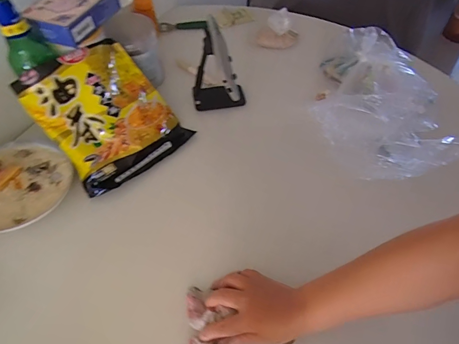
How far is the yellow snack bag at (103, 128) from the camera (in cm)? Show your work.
Opposite edges: (61, 56), (147, 170)
True size: about 25.0 cm
Size in pixels = sqrt((147 - 61)^2 + (170 - 56)^2) = 143 px
Focal length: about 330 px
Depth = focal length * true size / size in pixels = 330 * 25.0 / 143 = 57.7 cm
